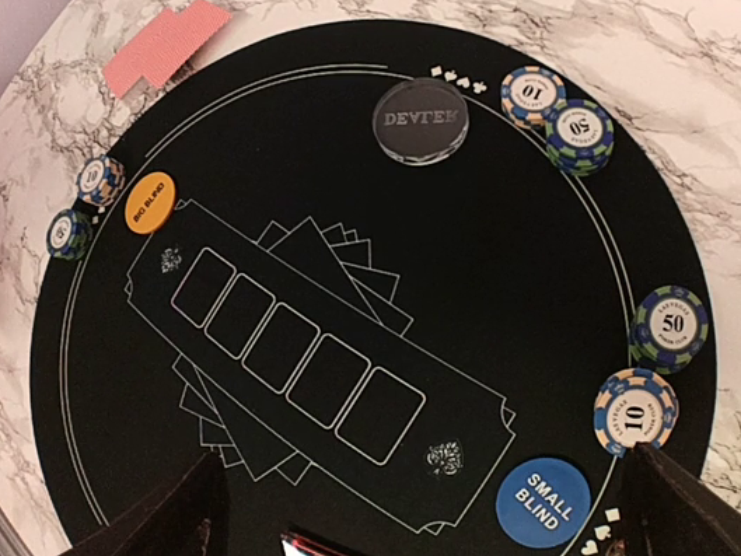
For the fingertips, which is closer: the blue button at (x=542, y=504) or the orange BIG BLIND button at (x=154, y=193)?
The blue button

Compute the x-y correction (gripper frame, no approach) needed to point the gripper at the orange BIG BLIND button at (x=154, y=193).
Left 7.7 inches and down 0.9 inches

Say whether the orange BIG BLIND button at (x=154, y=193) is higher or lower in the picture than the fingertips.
Higher

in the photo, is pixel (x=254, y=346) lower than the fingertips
No

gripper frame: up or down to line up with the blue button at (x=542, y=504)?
Down

